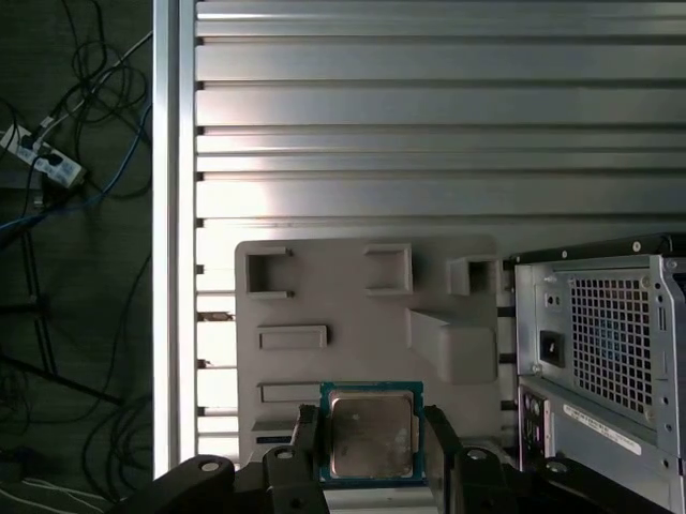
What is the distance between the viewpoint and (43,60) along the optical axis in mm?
1206

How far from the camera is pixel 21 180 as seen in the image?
3.716 ft

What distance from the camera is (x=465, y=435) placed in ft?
1.155

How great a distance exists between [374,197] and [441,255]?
0.075 meters

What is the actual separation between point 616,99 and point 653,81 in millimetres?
37

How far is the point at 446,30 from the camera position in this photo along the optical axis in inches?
14.57

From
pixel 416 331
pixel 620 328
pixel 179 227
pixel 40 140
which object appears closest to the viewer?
pixel 620 328

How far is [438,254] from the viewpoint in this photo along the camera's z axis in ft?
1.172

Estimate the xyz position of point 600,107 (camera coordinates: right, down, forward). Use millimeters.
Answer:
(228, -137, 370)

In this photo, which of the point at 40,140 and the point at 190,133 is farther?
the point at 40,140

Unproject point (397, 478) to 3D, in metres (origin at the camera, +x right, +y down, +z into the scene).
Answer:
(0.020, 0.078, 0.152)

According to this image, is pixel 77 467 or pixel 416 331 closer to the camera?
pixel 416 331

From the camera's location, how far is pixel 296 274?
35.3 cm

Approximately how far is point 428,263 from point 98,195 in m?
1.155

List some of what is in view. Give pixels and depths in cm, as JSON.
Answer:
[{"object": "cpu", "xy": [370, 437], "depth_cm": 15.2}, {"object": "grey fixture tray", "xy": [354, 311], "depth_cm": 35.3}]

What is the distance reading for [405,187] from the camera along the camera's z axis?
36.5cm

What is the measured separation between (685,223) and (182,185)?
1.439 ft

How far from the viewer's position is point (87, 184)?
1.197 metres
